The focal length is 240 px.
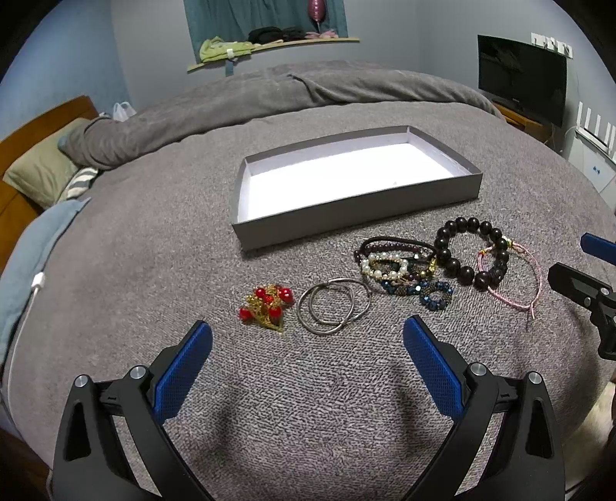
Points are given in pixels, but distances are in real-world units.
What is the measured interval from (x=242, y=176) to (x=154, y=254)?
0.165m

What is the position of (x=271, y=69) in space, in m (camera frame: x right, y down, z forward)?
(-0.193, -0.983, 0.966)

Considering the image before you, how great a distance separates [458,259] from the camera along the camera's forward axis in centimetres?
18.4

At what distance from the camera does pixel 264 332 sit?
17.2cm

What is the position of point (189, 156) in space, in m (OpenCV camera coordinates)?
(-0.304, -0.252, 0.518)

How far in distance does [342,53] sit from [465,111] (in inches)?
71.33

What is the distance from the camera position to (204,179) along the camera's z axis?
0.397m

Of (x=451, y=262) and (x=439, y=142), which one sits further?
(x=439, y=142)

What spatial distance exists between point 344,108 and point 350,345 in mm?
664

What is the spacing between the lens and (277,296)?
173mm

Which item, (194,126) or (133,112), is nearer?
(194,126)

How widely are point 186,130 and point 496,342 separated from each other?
0.906 metres

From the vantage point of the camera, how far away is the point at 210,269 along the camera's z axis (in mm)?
234

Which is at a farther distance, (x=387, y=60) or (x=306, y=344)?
(x=387, y=60)

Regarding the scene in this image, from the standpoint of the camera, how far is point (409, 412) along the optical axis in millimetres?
110

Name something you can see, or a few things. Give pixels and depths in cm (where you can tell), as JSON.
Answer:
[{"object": "dark bead bracelet", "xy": [471, 253]}, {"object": "pink cord bracelet", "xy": [514, 278]}, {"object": "rolled grey duvet", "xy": [270, 96], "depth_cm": 63.2}, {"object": "empty grey box", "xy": [358, 208], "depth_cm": 22.1}]

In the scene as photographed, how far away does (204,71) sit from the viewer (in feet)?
4.995

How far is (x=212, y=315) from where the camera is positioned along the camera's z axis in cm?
18.9
